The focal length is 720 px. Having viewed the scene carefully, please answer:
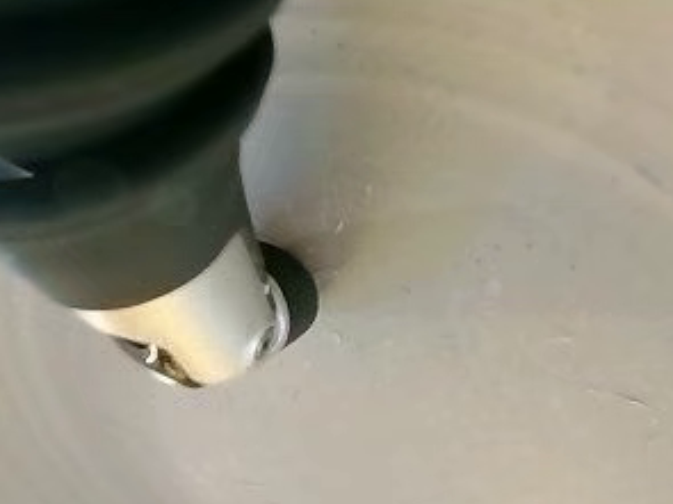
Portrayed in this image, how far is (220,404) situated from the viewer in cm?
14.5

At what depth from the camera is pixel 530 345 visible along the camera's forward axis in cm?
10.9

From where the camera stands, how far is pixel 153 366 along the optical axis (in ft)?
0.312

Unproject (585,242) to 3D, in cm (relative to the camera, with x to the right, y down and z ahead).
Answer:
(3.2, -0.1, 9.1)

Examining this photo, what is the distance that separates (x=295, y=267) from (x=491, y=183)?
0.038 meters

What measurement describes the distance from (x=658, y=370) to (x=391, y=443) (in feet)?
0.176

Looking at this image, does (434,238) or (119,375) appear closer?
(434,238)

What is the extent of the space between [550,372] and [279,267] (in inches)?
1.80

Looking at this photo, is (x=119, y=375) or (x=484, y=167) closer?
(x=484, y=167)

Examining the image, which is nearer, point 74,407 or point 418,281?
point 418,281

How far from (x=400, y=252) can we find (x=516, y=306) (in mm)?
19

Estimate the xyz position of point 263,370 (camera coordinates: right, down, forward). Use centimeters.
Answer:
(-1.4, 2.2, 13.4)

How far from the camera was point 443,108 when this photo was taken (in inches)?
3.38

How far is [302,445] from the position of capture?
145 mm

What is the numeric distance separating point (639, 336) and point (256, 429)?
3.15 inches

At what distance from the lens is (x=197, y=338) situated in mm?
90

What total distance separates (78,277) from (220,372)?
0.096ft

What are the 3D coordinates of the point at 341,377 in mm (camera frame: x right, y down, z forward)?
(1, 23, 130)

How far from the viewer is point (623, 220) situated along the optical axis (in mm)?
85

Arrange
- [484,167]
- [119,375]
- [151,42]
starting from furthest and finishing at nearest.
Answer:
[119,375] > [484,167] > [151,42]

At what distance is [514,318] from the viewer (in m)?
0.107

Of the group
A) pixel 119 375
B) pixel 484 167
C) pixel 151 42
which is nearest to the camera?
pixel 151 42

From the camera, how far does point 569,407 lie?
0.112 metres
